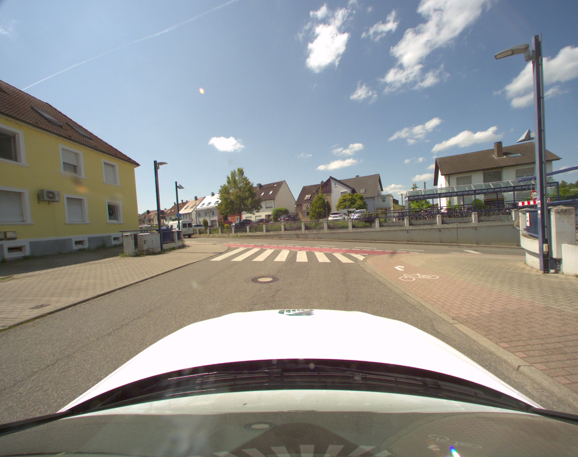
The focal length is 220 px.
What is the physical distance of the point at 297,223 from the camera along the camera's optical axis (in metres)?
24.3

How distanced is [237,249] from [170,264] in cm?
527

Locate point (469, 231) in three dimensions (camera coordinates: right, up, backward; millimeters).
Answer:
(14957, -394, -18282)

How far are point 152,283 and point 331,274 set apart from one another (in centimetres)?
521

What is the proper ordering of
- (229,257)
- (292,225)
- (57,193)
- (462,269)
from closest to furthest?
(462,269) → (229,257) → (57,193) → (292,225)

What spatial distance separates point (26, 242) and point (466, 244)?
29.1m

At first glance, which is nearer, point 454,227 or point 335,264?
point 335,264

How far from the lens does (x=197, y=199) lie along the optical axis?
260 ft

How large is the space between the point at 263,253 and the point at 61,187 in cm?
1314

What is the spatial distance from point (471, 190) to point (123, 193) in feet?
101

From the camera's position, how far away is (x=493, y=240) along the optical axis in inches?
698

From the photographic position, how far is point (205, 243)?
65.4 ft

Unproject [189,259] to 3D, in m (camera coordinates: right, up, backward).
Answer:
(-4.83, -1.47, -10.06)

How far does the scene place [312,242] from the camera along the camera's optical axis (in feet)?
66.4

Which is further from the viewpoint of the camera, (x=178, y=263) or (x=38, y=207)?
(x=38, y=207)

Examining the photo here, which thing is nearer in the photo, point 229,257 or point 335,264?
point 335,264

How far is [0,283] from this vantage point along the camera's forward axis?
5.93 m

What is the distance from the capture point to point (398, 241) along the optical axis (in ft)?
65.7

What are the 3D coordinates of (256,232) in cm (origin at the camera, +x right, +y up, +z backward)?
(-457, -67, -2687)

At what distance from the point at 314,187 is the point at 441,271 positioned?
43.7 metres

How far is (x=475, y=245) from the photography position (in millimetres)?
17801

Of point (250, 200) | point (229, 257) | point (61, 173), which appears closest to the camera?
point (229, 257)

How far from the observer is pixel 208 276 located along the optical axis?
22.4 feet
